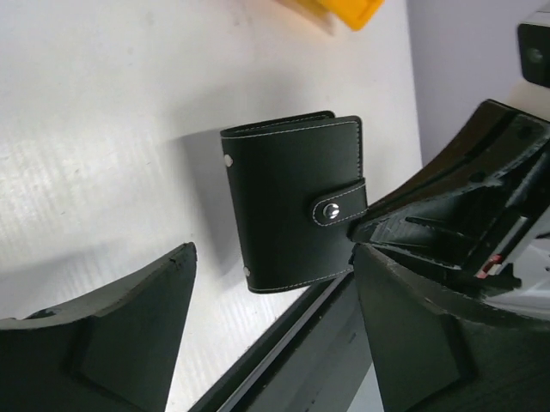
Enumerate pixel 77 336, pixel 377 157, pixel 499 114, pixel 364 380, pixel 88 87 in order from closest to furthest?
1. pixel 77 336
2. pixel 88 87
3. pixel 499 114
4. pixel 364 380
5. pixel 377 157

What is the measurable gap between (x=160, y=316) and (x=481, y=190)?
202 millimetres

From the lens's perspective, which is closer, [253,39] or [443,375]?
[443,375]

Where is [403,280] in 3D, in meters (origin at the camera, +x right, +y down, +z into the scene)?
(0.037, 0.020, 0.098)

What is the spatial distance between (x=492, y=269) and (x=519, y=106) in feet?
0.341

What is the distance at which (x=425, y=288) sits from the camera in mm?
92

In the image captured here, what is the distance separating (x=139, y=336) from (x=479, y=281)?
0.426 meters

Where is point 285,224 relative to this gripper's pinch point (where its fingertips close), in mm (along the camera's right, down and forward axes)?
(7, -9, 51)

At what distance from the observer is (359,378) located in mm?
408

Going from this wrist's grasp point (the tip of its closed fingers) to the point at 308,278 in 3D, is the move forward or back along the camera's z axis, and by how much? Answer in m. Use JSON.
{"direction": "forward", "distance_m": 0.069}

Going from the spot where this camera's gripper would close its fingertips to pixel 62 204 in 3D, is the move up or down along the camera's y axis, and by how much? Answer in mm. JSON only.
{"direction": "up", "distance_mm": 20}

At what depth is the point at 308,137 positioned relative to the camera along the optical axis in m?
0.185

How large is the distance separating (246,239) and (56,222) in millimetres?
98

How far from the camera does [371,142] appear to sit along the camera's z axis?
46.2 centimetres

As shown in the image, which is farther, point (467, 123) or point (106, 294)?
point (467, 123)

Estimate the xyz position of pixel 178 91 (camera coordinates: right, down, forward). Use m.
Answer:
(-0.060, -0.073, 0.204)

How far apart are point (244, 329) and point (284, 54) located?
0.232 meters

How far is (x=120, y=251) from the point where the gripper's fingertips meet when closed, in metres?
0.083

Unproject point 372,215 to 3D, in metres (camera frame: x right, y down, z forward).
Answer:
(0.059, 0.003, 0.210)

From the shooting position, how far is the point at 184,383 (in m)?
0.206

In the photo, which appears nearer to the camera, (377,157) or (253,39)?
(253,39)

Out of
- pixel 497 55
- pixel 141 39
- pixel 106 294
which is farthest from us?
pixel 497 55

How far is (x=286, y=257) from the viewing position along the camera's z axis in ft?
0.686

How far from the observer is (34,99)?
143 millimetres

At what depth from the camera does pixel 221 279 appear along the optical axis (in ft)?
0.761

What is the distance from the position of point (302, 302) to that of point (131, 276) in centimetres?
23.7

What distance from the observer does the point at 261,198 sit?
19.3 centimetres
